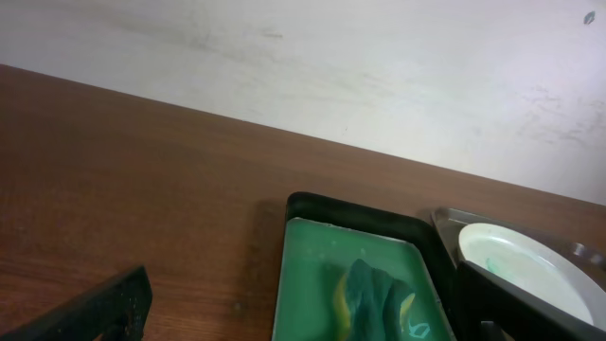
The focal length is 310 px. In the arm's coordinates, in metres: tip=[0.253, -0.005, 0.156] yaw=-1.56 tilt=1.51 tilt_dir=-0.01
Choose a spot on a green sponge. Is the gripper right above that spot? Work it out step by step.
Green sponge: pixel (373, 296)
Where the gripper would land: below the picture
Error right in the picture: about 0.102 m
Error up in the picture: about 0.119 m
Picture right, in the arm's axes = (cos(yaw), sin(yaw)) = (cos(-1.56), sin(-1.56)) = (0.011, -1.000)
Picture up, in the arm's axes = (-sin(yaw), cos(yaw)) = (1.000, 0.011)
Move = error right * picture right + error up * picture up = 0.102 * (0.011, -1.000) + 0.119 * (1.000, 0.011) = (0.120, -0.101) m
New position = tip + move = (0.253, -0.005) + (0.120, -0.101) = (0.373, -0.106) m
Length of the move = sqrt(0.120^2 + (-0.101)^2) = 0.157 m
Lined up (within 0.02 m)? 0.157 >= 0.02, so no
